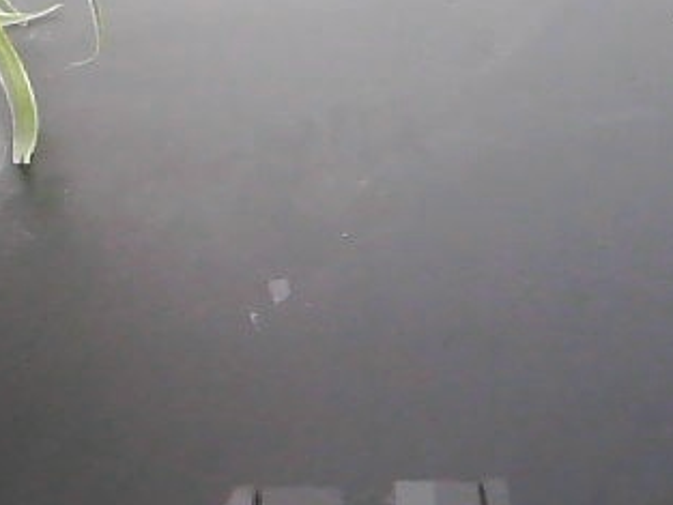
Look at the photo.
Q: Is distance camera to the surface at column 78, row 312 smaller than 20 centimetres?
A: no
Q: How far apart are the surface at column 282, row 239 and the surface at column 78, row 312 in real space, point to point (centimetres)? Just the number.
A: 8.2
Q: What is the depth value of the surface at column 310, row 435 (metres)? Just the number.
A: 0.323
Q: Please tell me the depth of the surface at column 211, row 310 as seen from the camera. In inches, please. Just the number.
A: 15.1
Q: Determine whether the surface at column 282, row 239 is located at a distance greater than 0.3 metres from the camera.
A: yes
